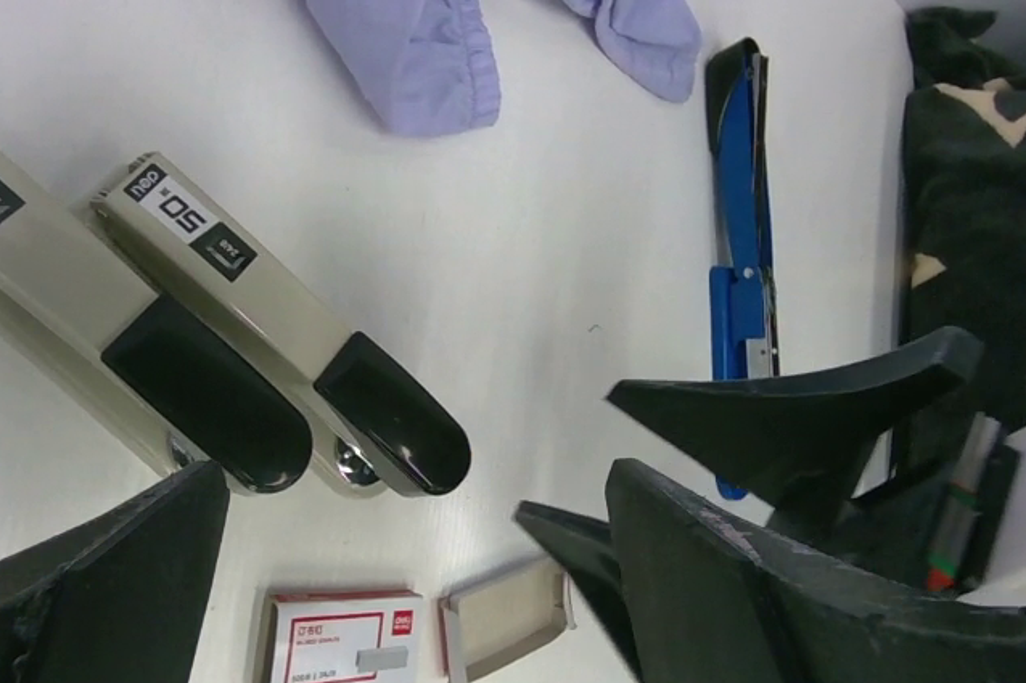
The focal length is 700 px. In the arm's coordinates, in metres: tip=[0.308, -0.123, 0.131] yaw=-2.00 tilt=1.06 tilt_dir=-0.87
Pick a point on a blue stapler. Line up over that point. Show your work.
Blue stapler: pixel (737, 68)
Where the gripper would land: (287, 459)
Gap right in the image ≈ 0.314 m
Gap up in the image ≈ 0.220 m
Image right, in the arm's axes = (cos(yaw), sin(yaw)) = (cos(-2.00), sin(-2.00)) = (-0.416, -0.909)
Image up, in the arm's axes = (-sin(yaw), cos(yaw)) = (0.909, -0.416)
Move = gap right * image right + gap up * image up = 0.314 * (-0.416, -0.909) + 0.220 * (0.909, -0.416) = (0.069, -0.377) m
Goal = tip + move = (0.308, -0.123) + (0.069, -0.377) = (0.377, -0.500) m
Length of the move = sqrt(0.069^2 + (-0.377)^2) = 0.383 m
Lined up to begin with (within 0.02 m)? 0.383 >= 0.02, so no
